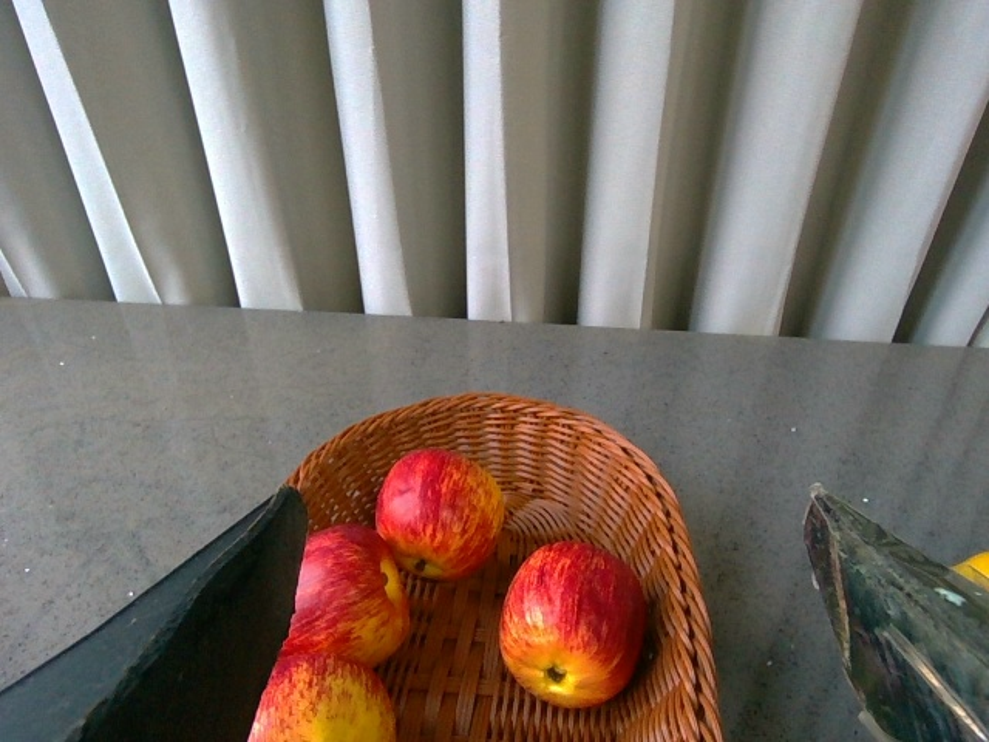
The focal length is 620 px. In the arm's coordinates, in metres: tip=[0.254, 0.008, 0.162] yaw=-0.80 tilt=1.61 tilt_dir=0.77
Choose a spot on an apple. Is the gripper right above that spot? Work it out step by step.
Apple: at (572, 629)
Where the gripper would land: below the picture
Error right in the picture ≈ 0.030 m
Error up in the picture ≈ 0.109 m
Picture right, in the arm's axes = (cos(yaw), sin(yaw)) = (cos(-0.80), sin(-0.80)) = (0.697, -0.717)
Picture up, in the arm's axes = (-sin(yaw), cos(yaw)) = (0.717, 0.697)
Move = error right · picture right + error up · picture up = 0.030 · (0.697, -0.717) + 0.109 · (0.717, 0.697) = (0.099, 0.054) m
Target = tip + move = (0.254, 0.008) + (0.099, 0.054) = (0.353, 0.062) m
Length of the move = √(0.099² + 0.054²) = 0.113 m
Lined up (within 0.02 m)? 0.113 ≥ 0.02, so no
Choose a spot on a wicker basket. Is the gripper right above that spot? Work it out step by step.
Wicker basket: at (575, 479)
Where the gripper would land: below the picture
Error right in the picture ≈ 0.052 m
Error up in the picture ≈ 0.257 m
Picture right, in the arm's axes = (cos(yaw), sin(yaw)) = (cos(-0.80), sin(-0.80)) = (0.697, -0.717)
Picture up, in the arm's axes = (-sin(yaw), cos(yaw)) = (0.717, 0.697)
Move = error right · picture right + error up · picture up = 0.052 · (0.697, -0.717) + 0.257 · (0.717, 0.697) = (0.221, 0.142) m
Target = tip + move = (0.254, 0.008) + (0.221, 0.142) = (0.475, 0.150) m
Length of the move = √(0.221² + 0.142²) = 0.263 m
Lined up (within 0.02 m)? 0.263 ≥ 0.02, so no
